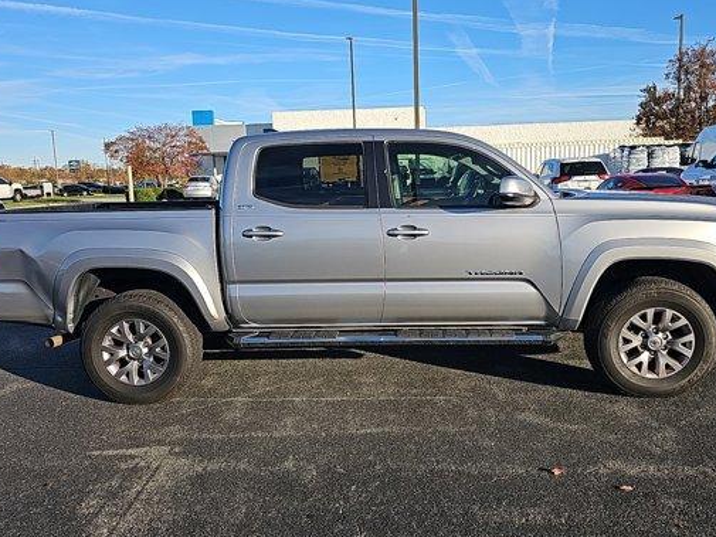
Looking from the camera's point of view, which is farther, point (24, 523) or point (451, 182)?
point (451, 182)

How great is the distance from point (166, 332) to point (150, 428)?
2.30 ft

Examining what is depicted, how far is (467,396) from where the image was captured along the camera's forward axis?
15.3ft

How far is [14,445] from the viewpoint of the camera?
4.17m

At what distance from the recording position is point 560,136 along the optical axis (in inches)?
2055

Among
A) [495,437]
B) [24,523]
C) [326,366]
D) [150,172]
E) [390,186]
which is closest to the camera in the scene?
[24,523]

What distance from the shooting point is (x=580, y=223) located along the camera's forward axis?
446 centimetres

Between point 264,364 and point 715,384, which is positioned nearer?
point 715,384

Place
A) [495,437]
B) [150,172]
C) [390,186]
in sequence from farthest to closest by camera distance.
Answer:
[150,172], [390,186], [495,437]

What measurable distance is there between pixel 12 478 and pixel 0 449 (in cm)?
49

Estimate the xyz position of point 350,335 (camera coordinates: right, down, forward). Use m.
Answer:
(-0.05, 0.49, 4.71)

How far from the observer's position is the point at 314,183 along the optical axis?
187 inches

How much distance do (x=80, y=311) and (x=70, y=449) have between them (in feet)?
3.78

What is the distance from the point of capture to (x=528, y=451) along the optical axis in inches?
148

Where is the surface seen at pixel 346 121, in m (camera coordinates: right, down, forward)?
(-0.95, -12.70, 55.40)

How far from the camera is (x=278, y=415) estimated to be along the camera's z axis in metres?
4.47

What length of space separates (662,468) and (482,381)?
5.45 ft

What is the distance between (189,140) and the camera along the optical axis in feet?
175

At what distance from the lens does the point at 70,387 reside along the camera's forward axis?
5266 mm

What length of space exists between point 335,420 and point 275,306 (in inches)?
37.0

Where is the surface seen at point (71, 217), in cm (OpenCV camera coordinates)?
(-206, -37, 473)

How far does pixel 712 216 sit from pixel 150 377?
165 inches

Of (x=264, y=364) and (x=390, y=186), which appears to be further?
(x=264, y=364)
